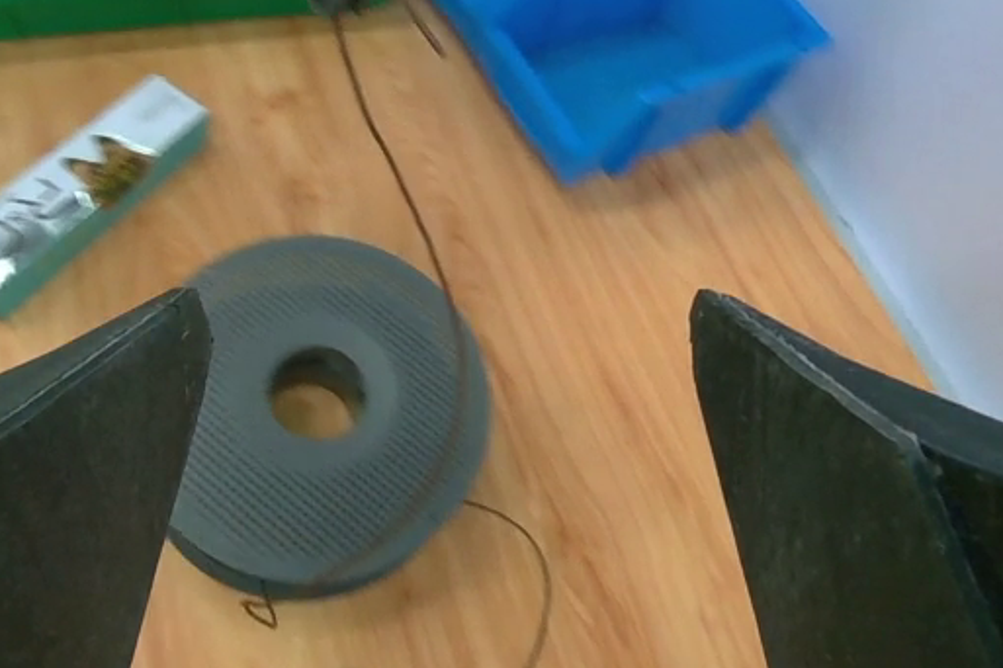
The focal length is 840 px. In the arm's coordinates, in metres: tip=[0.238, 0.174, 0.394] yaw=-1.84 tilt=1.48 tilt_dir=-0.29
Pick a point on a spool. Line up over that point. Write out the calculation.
Spool: at (321, 395)
Where the gripper would land: (260, 632)
Gap right in the image ≈ 0.020 m
Gap up in the image ≈ 0.136 m
Image right, in the arm's axes = (cos(yaw), sin(yaw)) = (cos(-1.84), sin(-1.84)) = (-0.266, -0.964)
Image up, in the arm's axes = (-sin(yaw), cos(yaw)) = (0.964, -0.266)
Move = gap right × image right + gap up × image up = 0.020 × (-0.266, -0.964) + 0.136 × (0.964, -0.266) = (0.126, -0.055) m
New position = tip + move = (0.238, 0.174) + (0.126, -0.055) = (0.364, 0.119) m
Length of the move = √(0.126² + (-0.055)²) = 0.137 m
Lined up already (within 0.02 m)? 0.137 ≥ 0.02, so no
